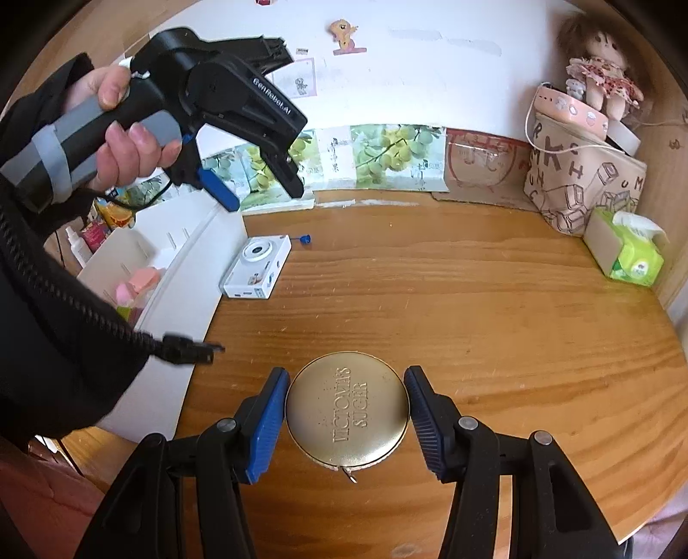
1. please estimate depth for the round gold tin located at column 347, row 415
By my estimate, the round gold tin located at column 347, row 415 is 9.6 centimetres from the camera.
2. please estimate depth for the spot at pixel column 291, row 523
By my estimate, the spot at pixel column 291, row 523 is 13.0 centimetres from the camera.
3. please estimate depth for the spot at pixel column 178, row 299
By my estimate, the spot at pixel column 178, row 299 is 19.4 centimetres from the camera.
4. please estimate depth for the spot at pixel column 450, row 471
By my estimate, the spot at pixel column 450, row 471 is 6.1 centimetres from the camera.
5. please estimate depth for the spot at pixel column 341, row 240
By my estimate, the spot at pixel column 341, row 240 is 31.9 centimetres from the camera.
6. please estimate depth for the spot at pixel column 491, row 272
By my estimate, the spot at pixel column 491, row 272 is 25.9 centimetres from the camera.
